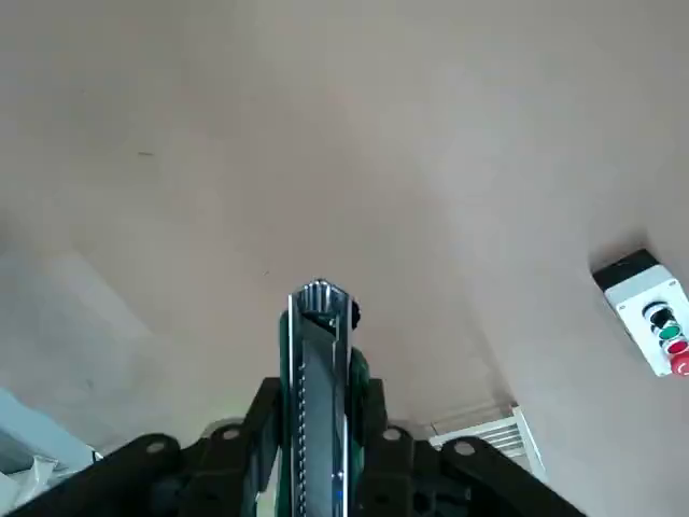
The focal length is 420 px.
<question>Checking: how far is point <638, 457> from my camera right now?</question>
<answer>78.5 centimetres.</answer>
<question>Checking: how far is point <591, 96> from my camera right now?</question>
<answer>42.4 centimetres.</answer>
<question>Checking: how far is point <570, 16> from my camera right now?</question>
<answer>38.6 centimetres.</answer>
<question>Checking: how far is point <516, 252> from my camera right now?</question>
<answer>53.2 centimetres.</answer>
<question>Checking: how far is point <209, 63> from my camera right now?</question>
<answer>41.4 centimetres.</answer>
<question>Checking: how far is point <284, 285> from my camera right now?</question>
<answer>56.9 centimetres.</answer>
